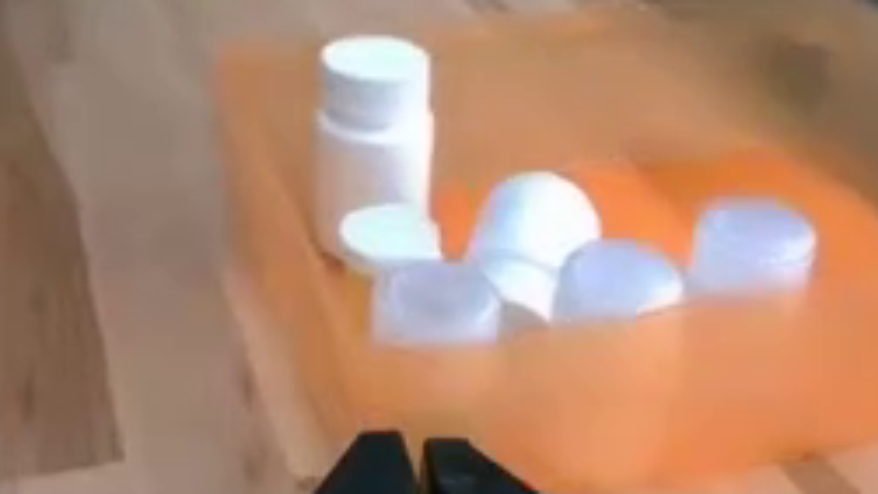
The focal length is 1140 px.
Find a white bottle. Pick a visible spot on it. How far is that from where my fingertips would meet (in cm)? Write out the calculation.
Where the fingertips would meet: pixel (430, 477), depth ≈ 10.9 cm
White bottle: pixel (376, 89), depth ≈ 36.0 cm
Forward = object depth - fingertip depth = 36.0 - 10.9 = 25.1 cm
Right of the fingertips ≈ 0.7 cm
Down from the fingertips ≈ -8.0 cm
Total distance = √(forward² + right² + down²) = √(25.1² + 0.7² + (-8.0)²) = 26.4 cm
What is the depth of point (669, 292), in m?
0.285
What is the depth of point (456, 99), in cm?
43.1
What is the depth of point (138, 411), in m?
0.339
